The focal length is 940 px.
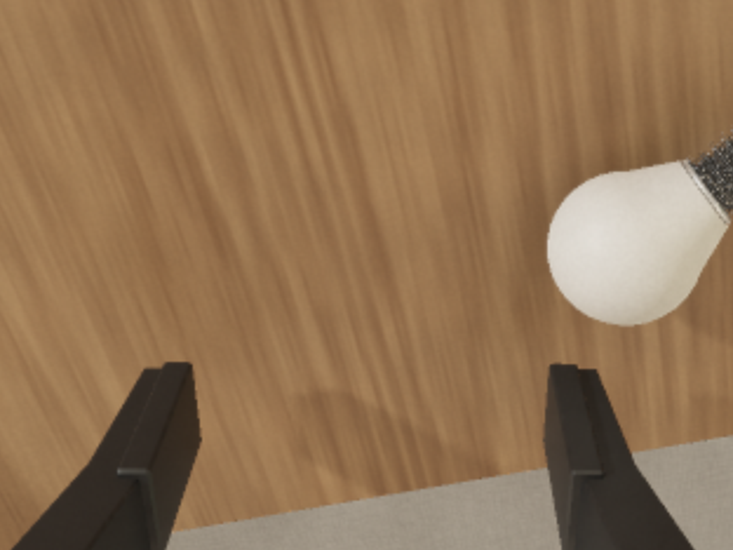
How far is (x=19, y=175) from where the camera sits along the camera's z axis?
17.5 centimetres

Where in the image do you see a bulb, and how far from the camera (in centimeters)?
[656,226], 15.1 centimeters

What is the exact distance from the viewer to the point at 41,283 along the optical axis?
0.613ft

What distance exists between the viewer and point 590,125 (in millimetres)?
167

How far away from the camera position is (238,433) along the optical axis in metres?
0.205

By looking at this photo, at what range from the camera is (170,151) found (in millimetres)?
172

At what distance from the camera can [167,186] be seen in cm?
17.6

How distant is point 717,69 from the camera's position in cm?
16.0
